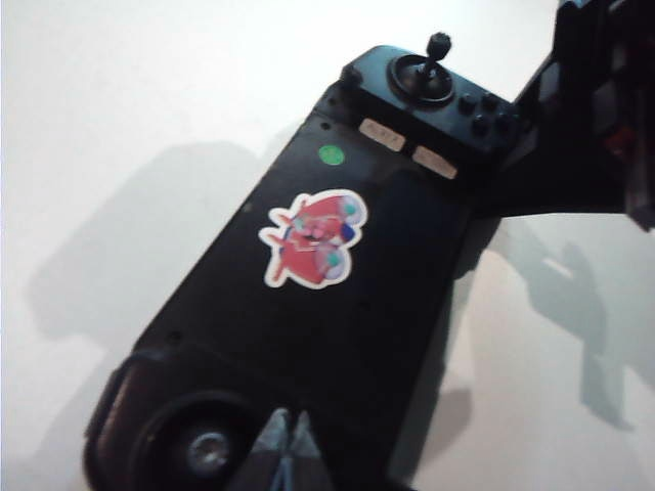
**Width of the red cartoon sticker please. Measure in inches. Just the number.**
1.4

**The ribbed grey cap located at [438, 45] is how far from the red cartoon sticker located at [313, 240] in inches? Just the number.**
3.7

